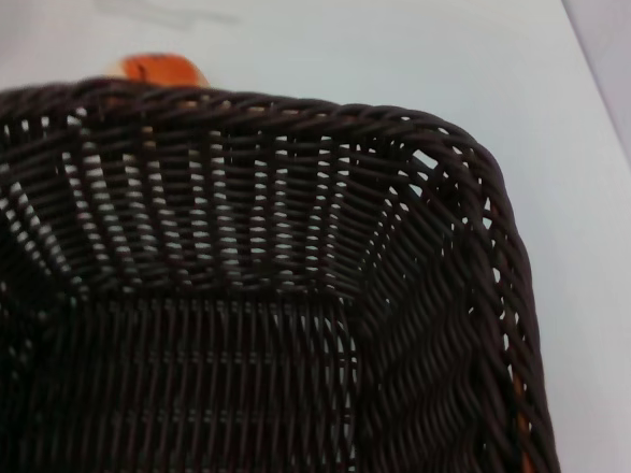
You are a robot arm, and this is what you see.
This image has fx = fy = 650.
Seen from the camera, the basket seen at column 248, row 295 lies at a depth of 35.8 cm.
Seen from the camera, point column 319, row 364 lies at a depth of 34.4 cm.
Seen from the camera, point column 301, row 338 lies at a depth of 35.2 cm.
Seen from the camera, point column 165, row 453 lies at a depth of 30.9 cm.
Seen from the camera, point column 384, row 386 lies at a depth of 32.0 cm.
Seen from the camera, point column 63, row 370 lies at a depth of 32.6 cm.
